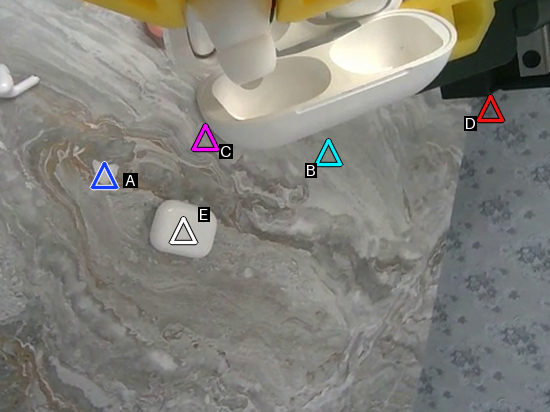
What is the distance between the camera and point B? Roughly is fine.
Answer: ~52 centimetres
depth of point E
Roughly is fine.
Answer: ~39 centimetres
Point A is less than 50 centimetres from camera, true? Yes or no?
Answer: yes
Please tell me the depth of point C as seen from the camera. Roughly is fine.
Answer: ~41 centimetres
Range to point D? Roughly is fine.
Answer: ~75 centimetres
